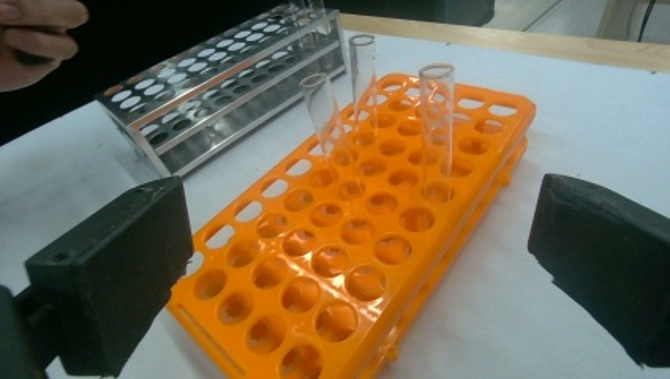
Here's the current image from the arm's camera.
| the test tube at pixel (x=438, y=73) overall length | 7 cm. |
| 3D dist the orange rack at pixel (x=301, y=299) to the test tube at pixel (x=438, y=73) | 12 cm. |
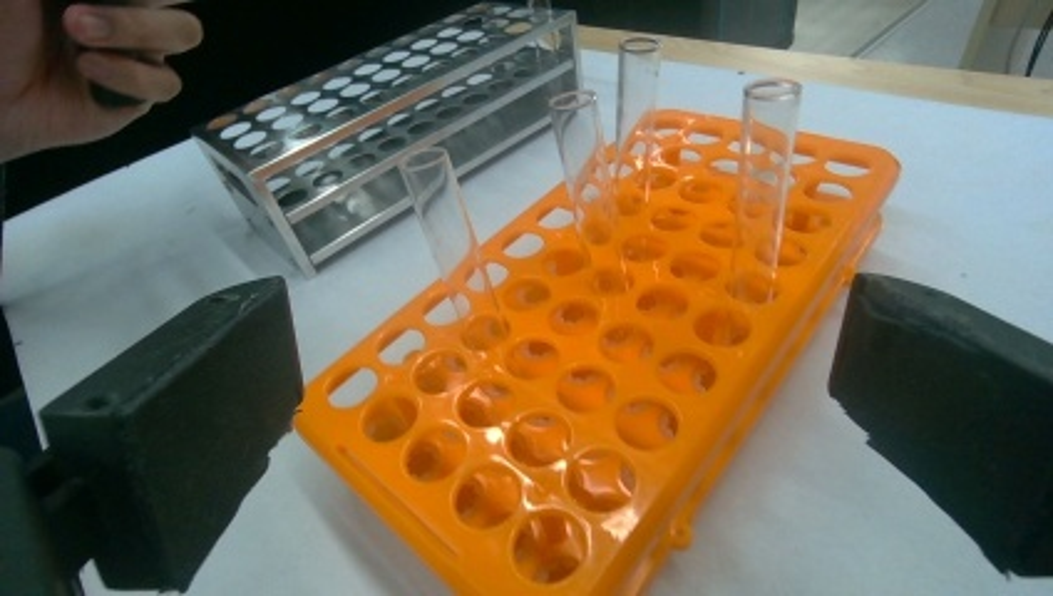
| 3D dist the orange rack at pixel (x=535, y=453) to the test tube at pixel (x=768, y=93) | 12 cm. |
